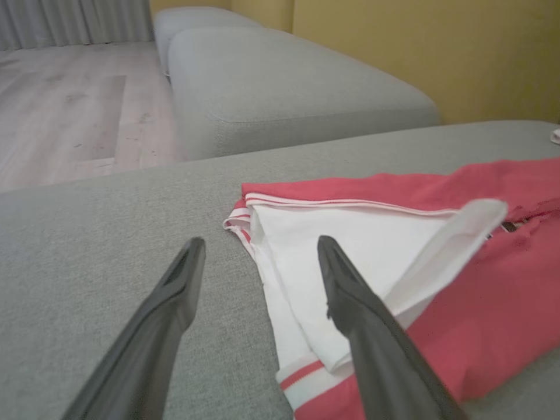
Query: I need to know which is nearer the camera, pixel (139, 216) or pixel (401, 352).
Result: Pixel (401, 352)
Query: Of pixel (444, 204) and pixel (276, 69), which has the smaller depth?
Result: Pixel (444, 204)
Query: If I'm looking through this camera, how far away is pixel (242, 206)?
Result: 24.0 cm
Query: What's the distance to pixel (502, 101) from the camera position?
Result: 63.6 cm
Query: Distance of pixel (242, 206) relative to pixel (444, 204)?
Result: 17.2 cm
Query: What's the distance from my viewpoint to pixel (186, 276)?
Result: 8.5 cm
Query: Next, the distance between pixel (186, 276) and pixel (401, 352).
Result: 6.1 cm
